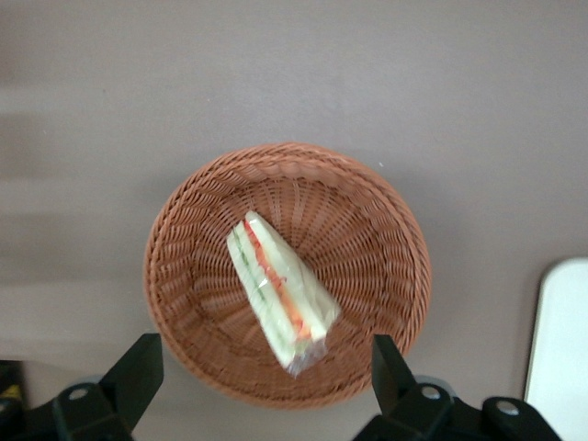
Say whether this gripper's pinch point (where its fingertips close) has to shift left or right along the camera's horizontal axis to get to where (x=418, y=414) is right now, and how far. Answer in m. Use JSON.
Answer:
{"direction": "right", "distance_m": 0.044}

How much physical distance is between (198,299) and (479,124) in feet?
1.188

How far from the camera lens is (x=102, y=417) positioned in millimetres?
89

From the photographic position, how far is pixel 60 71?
368 mm

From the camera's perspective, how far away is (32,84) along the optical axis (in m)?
0.371

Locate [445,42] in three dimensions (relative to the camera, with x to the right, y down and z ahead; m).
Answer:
(0.147, -0.181, 0.350)

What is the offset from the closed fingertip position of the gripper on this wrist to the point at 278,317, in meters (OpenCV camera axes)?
(-0.003, 0.028, 0.146)

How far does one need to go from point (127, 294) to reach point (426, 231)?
0.360 metres

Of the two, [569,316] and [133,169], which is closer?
[133,169]

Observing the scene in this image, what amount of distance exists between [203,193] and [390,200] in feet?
0.596

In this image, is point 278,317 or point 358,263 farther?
point 358,263

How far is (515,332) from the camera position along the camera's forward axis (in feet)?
1.399

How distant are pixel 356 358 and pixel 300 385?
71 millimetres

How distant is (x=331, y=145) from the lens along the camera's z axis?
377mm

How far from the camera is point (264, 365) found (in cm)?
42.2

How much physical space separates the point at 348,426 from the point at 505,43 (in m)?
0.480

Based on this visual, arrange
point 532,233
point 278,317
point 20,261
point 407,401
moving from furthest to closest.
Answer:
point 20,261
point 532,233
point 278,317
point 407,401

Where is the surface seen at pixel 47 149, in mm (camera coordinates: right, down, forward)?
(-273, -83, 387)

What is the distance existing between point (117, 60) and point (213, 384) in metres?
0.359

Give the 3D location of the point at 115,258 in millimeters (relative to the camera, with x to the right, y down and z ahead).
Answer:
(-213, 39, 417)

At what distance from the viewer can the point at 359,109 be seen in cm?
36.8

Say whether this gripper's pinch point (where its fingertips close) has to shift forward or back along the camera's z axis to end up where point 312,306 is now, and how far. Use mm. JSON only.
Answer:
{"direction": "forward", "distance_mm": 144}

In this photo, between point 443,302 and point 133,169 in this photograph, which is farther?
point 443,302

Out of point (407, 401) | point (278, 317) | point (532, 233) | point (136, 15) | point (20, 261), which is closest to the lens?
point (407, 401)

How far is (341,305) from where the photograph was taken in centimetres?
40.7

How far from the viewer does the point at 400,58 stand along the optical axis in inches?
13.97

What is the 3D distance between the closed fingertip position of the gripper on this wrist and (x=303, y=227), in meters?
0.230
